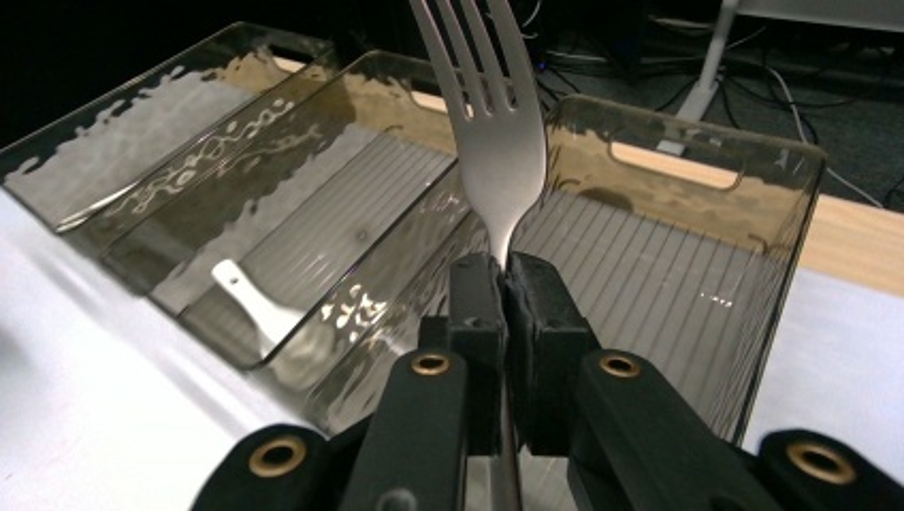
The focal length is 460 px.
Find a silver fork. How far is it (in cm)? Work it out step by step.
Pixel: (493, 113)
Edge pixels: (455, 135), (539, 111)
Apparent size = sqrt((539 - 455)^2 + (135 - 111)^2) = 87 px
Real size: about 2.3 cm
Depth = focal length * real size / apparent size = 460 * 2.3 / 87 = 12.2 cm
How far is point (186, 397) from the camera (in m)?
0.292
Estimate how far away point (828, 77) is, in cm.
134.8
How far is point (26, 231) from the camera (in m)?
0.424
